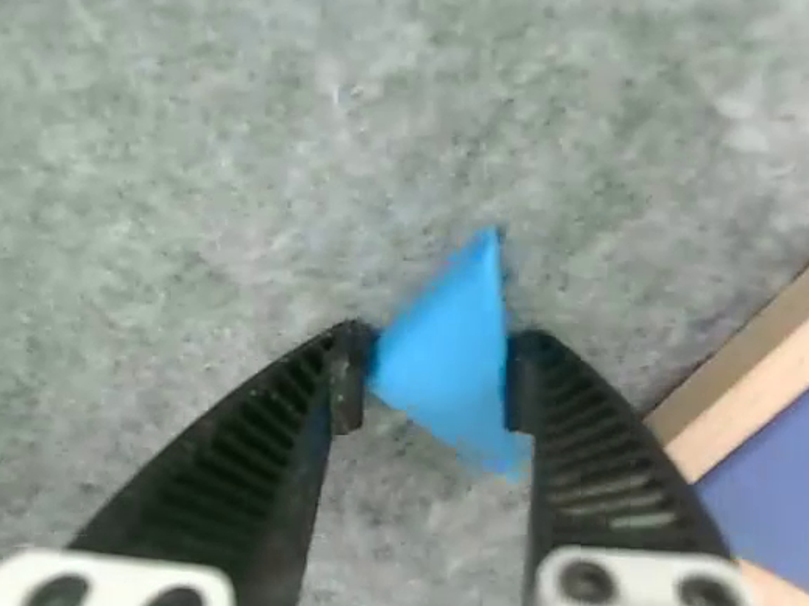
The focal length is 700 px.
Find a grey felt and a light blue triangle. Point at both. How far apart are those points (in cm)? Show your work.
Grey felt: at (221, 64), depth ≈ 10.3 cm
Light blue triangle: at (454, 306), depth ≈ 11.9 cm
Difference in the image plane ≈ 5.1 cm
Depth difference = 11.9 - 10.3 = 1.6 cm
Distance = √(difference in the image plane² + depth difference²) = √(5.1² + 1.6²) = 5.3 cm
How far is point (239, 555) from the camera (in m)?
0.081
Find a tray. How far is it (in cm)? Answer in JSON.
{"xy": [780, 345], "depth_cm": 11.5}
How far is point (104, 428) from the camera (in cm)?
13.8
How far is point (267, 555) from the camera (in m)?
0.081
